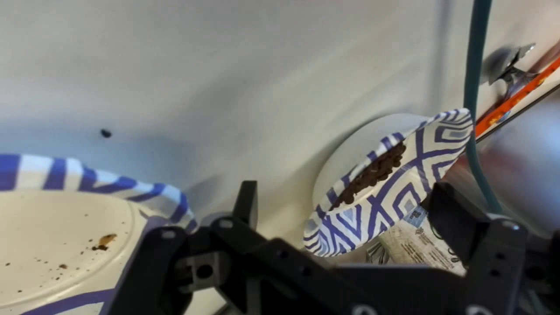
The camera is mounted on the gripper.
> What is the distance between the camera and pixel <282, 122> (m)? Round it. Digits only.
0.18
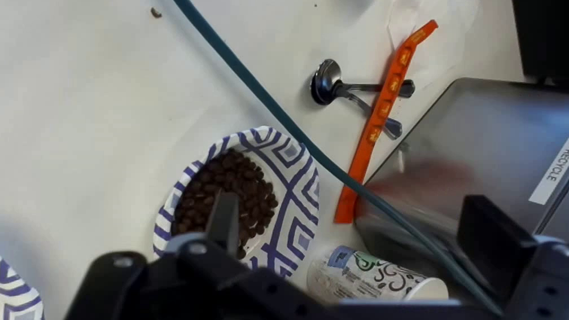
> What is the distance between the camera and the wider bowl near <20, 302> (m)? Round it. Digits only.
0.22
